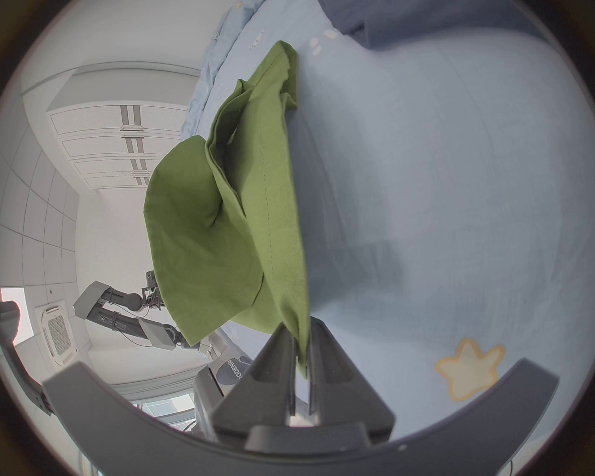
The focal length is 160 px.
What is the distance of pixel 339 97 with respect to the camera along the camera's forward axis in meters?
0.078

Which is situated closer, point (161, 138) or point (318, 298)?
point (318, 298)

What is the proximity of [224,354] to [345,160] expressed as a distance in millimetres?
409

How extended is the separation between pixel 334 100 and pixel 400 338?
141 mm

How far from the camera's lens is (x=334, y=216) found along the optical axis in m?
0.091

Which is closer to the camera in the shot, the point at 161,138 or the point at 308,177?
the point at 308,177

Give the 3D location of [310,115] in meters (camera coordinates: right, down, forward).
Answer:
(0.010, -0.088, 0.097)

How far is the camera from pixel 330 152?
0.089 metres

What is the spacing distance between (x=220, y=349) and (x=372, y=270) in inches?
17.38

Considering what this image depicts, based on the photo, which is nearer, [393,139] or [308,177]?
[393,139]

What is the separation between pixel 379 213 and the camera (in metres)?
0.071

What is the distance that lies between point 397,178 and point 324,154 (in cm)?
4.8

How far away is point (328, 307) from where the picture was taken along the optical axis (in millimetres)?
98

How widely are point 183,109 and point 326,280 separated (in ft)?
5.590

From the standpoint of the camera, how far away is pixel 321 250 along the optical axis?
0.328 ft

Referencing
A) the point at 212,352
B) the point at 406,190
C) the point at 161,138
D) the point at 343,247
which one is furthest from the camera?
the point at 161,138

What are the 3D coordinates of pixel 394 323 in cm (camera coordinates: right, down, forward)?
(4.8, 4.2, 6.6)

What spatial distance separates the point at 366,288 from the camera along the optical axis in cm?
7.8

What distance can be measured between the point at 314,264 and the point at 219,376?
304mm

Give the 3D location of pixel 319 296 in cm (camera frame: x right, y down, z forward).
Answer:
(1.5, 3.9, 10.4)

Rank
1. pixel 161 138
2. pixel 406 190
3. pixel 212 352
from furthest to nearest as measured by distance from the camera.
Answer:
pixel 161 138 → pixel 212 352 → pixel 406 190

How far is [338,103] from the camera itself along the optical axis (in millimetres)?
79

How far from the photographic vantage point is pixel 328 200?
0.306 feet
